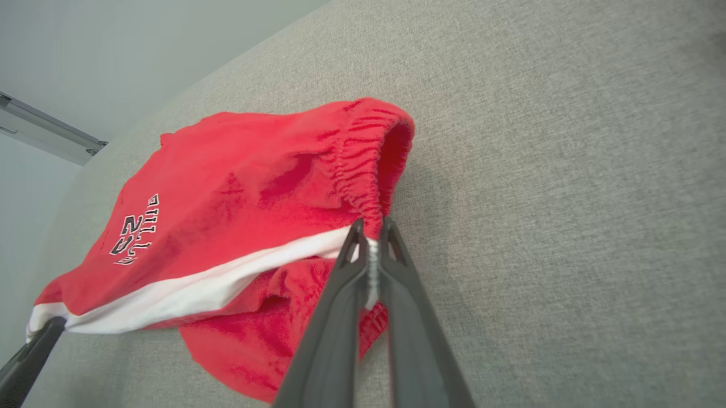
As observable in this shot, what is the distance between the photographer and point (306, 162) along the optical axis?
12.6cm

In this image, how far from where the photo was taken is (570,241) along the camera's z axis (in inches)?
4.67

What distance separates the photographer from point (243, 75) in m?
0.312

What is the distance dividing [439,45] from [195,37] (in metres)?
0.729

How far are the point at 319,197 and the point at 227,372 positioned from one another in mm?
103

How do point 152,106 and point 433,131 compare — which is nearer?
point 433,131

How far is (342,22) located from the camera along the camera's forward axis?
262mm

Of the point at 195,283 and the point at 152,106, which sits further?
the point at 152,106

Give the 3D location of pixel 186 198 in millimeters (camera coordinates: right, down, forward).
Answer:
(-116, -3, 184)

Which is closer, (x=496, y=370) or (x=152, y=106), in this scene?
(x=496, y=370)

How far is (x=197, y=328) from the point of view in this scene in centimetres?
16.2

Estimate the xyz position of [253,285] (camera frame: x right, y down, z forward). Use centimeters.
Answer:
(-5.5, 4.3, 14.4)

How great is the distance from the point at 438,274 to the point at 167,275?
16.0cm

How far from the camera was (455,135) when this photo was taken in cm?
15.9

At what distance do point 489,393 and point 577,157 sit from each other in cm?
11.3

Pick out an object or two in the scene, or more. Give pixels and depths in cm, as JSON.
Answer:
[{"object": "garment", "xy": [238, 215], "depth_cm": 15.3}]

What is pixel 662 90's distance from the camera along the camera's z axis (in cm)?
12.1

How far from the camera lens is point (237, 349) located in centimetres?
14.2
